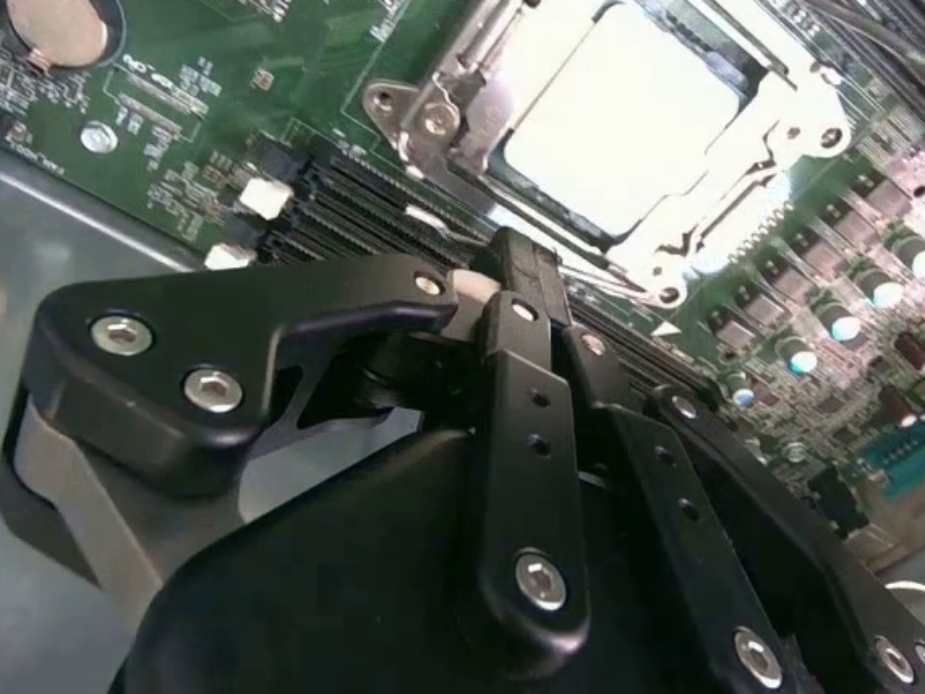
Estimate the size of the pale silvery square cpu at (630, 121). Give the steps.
Real size ≈ 4.5 cm
Opposite edges: (566, 207), (686, 47)
Size in the image = √((686 - 566)² + (207 - 47)²) = 200 px
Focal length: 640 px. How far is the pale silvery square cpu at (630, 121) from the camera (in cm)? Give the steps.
Distance = focal length × real size / size in the image = 640 × 4.5 / 200 = 14.4 cm
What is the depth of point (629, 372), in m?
0.20
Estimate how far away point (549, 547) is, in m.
0.07
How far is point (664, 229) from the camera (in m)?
0.17
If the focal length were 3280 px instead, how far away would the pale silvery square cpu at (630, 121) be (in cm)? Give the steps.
Distance = focal length × real size / size in the image = 3280 × 4.5 / 200 = 73.8 cm
